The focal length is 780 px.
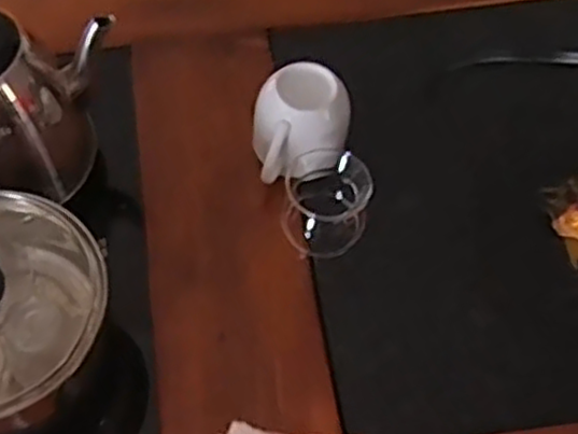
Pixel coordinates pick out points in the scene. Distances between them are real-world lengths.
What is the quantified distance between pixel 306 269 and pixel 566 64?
318 mm

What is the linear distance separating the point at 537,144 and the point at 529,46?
10.3 centimetres

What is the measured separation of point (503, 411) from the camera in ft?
1.761

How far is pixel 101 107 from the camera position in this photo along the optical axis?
2.315 ft

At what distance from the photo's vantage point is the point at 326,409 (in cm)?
53.3

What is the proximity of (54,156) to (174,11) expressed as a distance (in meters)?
0.200

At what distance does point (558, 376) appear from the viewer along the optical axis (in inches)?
21.73

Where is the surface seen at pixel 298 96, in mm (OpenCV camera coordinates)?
(6, -89, 603)

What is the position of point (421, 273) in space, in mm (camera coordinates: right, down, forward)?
(101, 44, 602)

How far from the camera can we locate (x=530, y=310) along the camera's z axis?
58.2 centimetres

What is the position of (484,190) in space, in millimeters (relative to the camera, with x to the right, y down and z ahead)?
(156, -19, 642)

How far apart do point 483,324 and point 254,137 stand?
0.773 feet

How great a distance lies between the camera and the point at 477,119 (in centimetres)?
68.5

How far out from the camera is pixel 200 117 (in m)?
0.668

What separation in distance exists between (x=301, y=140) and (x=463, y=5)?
230mm

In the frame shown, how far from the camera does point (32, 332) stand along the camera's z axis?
18.94 inches

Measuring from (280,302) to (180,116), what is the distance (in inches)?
7.59

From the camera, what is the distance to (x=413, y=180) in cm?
63.9
